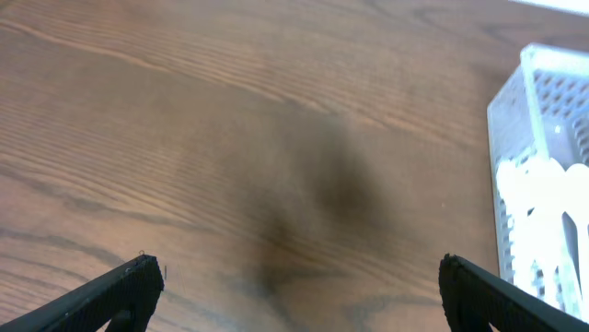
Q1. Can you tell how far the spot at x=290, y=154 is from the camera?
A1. roughly 13.6 inches

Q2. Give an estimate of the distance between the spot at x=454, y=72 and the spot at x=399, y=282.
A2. roughly 12.1 inches

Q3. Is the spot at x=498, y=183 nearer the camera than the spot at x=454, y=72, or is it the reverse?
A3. the spot at x=498, y=183

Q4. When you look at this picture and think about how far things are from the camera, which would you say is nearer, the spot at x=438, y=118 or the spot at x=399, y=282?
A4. the spot at x=399, y=282

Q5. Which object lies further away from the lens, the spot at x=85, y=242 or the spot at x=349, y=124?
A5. the spot at x=349, y=124

